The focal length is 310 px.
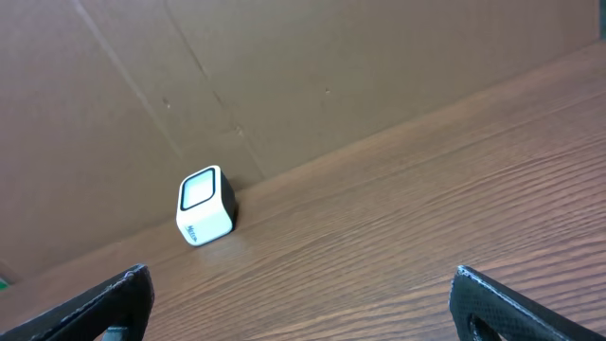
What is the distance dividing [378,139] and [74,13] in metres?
0.585

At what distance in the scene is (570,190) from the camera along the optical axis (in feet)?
0.987

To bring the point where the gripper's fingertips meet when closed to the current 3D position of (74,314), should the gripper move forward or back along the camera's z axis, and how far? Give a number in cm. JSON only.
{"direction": "back", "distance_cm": 3.1}

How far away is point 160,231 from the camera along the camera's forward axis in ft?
2.212

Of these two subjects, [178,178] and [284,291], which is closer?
[284,291]

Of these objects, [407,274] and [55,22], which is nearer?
[407,274]

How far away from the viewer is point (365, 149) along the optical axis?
577 millimetres

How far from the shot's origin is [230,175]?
0.667m

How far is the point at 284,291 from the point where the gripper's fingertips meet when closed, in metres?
0.285

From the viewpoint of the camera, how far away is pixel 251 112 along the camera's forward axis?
601 mm

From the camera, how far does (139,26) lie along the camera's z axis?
0.536 meters

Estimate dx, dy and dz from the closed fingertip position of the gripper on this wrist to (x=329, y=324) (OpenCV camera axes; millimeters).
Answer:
(29, 115, 200)

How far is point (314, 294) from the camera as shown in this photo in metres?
0.334

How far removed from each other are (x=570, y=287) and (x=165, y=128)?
2.103 feet

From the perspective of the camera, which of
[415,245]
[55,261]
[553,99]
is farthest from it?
[55,261]

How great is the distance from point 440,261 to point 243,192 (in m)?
0.442

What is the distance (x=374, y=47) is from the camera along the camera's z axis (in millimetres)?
542

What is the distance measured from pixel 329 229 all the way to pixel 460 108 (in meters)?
0.338

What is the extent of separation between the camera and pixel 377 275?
31.9cm

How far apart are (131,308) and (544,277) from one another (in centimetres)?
29.5

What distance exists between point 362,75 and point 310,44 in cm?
11.0

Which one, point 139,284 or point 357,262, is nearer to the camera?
point 139,284

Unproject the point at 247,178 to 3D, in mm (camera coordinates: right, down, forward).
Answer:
(-114, 21, 668)

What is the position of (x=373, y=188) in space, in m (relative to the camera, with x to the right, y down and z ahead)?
(0.108, 0.029, 0.454)

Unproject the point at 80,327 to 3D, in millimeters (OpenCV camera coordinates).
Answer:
(-47, 34, 65)

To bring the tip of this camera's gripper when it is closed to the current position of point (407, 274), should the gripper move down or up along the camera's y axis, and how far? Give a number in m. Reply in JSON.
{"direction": "down", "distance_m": 0.069}

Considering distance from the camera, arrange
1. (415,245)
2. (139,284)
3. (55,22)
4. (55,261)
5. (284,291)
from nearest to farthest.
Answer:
(139,284) → (415,245) → (284,291) → (55,22) → (55,261)
